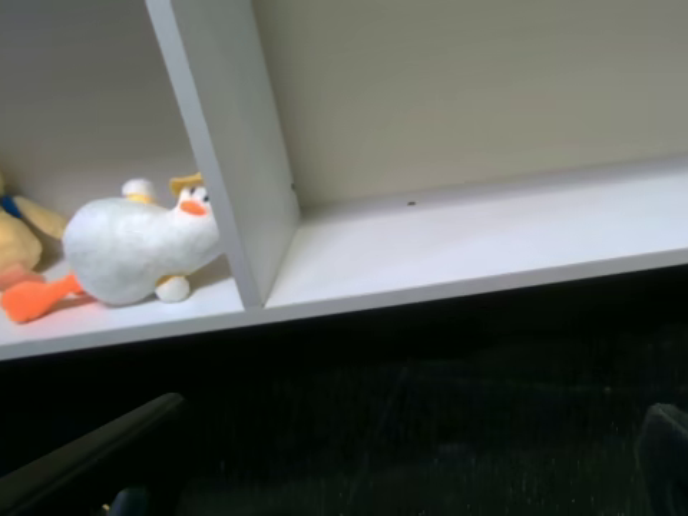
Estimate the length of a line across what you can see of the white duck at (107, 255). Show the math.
Actual size ≈ 7.3 cm
Opposite edges: (100, 200), (114, 303)
Apparent size = √((114 − 100)² + (303 − 200)²) = 104 px
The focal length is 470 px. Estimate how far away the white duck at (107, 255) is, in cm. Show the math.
Distance from the camera = focal length × actual size ÷ apparent size = 470 × 7.3 ÷ 104 = 33.0 cm
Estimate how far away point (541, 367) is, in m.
0.358
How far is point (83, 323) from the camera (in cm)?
32.2
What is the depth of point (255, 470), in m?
0.309
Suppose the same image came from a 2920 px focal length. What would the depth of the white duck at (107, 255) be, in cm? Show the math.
Distance from the camera = focal length × actual size ÷ apparent size = 2920 × 7.3 ÷ 104 = 205.0 cm
